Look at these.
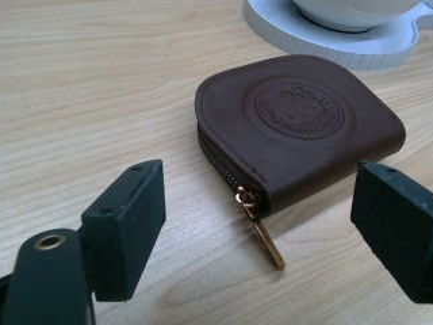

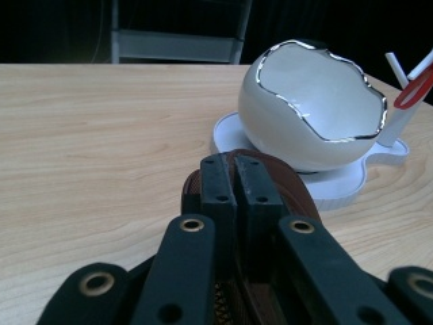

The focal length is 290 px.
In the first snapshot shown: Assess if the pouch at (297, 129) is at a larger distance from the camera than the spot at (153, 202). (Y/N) Y
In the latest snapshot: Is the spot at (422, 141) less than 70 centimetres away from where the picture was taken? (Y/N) Y
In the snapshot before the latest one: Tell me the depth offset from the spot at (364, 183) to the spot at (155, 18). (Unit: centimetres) 17.0 centimetres farther.
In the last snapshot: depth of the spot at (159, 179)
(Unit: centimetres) About 26.6 centimetres.
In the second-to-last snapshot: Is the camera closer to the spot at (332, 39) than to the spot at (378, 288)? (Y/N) N
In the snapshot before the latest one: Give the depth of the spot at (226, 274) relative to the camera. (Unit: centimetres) 12.6 centimetres.
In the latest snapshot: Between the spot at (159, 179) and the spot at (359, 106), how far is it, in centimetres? About 21.5 centimetres, straight-line.
